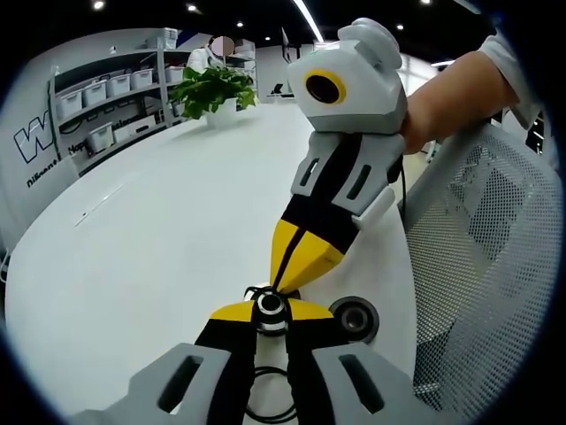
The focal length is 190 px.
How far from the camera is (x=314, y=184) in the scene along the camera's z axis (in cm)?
13.1

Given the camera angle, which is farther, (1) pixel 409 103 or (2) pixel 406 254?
(2) pixel 406 254

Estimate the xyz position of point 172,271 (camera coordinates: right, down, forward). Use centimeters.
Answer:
(-11.3, 5.7, 16.8)

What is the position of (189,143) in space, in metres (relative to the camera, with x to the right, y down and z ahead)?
(-0.315, -0.254, 0.566)

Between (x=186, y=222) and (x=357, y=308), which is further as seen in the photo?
(x=186, y=222)

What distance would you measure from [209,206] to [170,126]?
254.0 centimetres

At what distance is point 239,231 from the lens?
0.213m

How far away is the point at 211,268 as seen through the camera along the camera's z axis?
0.172 metres

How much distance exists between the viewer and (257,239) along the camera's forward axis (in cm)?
20.2

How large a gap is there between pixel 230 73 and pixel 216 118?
8.42 inches

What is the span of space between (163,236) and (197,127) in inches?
32.28

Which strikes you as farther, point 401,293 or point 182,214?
point 182,214

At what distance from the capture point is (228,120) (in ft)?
2.343

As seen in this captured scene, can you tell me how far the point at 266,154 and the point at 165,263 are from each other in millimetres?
318

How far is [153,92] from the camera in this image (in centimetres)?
166.5

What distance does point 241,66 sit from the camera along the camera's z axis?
3165 mm

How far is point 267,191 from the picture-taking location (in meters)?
0.279

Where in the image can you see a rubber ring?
[253, 289]
